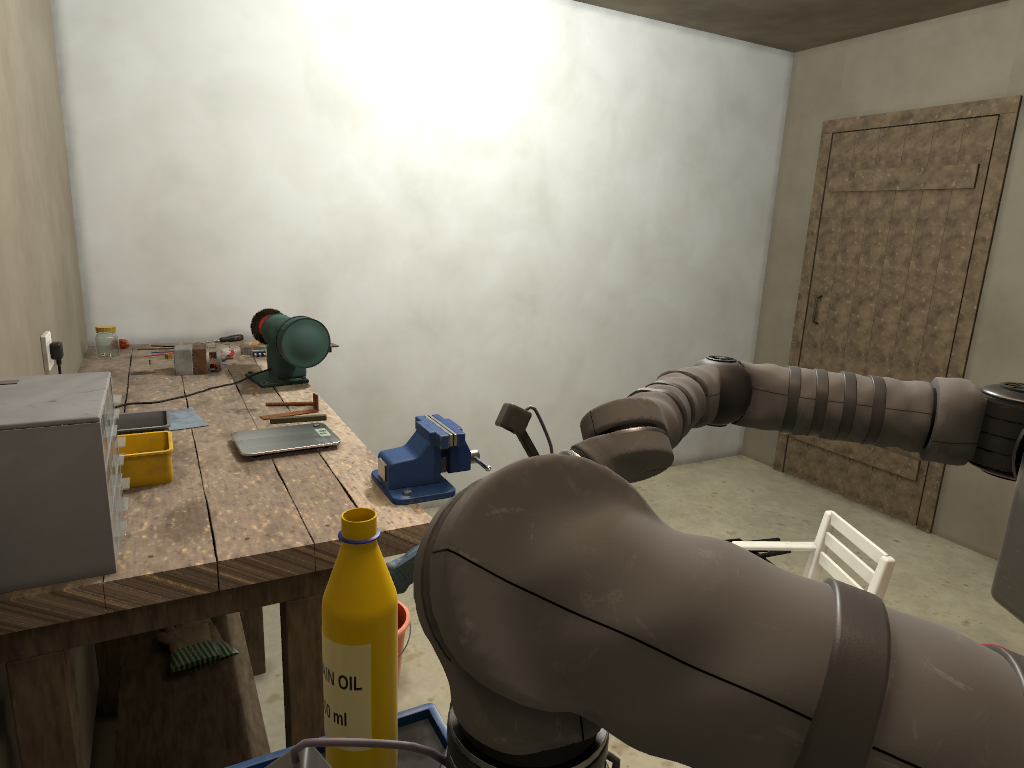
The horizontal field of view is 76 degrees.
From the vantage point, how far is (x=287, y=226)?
2.778 metres

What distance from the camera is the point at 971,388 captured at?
32.32 inches

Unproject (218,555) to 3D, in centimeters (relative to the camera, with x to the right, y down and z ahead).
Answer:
(-45.9, 26.8, 102.9)

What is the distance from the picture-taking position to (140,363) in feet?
7.504

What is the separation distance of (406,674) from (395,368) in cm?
144.5

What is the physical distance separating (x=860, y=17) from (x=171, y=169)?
10.611ft

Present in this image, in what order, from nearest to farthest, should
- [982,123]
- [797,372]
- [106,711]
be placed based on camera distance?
[797,372], [106,711], [982,123]

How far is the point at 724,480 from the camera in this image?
3.976m

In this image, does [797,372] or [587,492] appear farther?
[797,372]

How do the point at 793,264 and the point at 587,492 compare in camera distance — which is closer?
the point at 587,492

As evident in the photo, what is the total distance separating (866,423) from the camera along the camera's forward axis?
0.851 meters

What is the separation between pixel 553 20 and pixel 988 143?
6.815 feet

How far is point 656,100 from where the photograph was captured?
3500 mm

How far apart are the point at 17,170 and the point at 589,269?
2.588 metres

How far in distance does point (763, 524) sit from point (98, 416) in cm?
317.9

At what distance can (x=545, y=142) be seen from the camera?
3.251m

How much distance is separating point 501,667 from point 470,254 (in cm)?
308.5

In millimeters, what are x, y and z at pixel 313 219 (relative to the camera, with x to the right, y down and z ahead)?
(-851, -705, 2820)

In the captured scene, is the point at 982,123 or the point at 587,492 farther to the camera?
the point at 982,123

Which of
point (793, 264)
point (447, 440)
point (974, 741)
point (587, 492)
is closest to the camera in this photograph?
point (974, 741)

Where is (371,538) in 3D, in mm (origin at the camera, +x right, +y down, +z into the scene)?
(-112, 124, 527)

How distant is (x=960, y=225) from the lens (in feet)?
10.268

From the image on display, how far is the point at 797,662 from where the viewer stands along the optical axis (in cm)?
18.6
